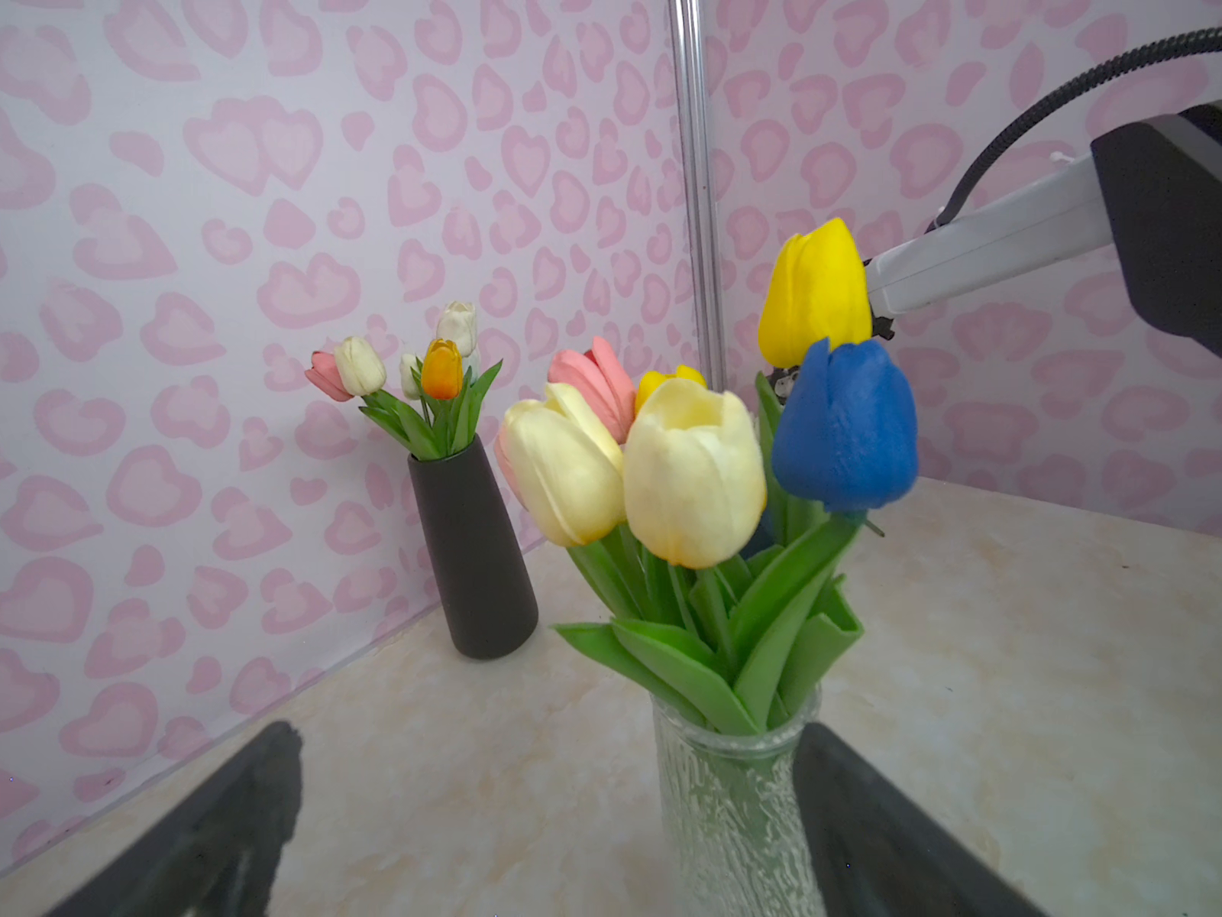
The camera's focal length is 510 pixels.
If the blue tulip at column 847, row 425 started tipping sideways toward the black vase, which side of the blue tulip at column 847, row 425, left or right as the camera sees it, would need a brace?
Left.
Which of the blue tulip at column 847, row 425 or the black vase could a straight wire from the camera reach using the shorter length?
The blue tulip.
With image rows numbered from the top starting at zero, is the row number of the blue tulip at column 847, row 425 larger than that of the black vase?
No.
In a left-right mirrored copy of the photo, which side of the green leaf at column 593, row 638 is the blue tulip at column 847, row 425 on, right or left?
Left.
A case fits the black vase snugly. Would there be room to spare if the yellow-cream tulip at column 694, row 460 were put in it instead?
Yes.
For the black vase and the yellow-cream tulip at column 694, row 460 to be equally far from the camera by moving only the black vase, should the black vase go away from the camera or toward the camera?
Toward the camera.
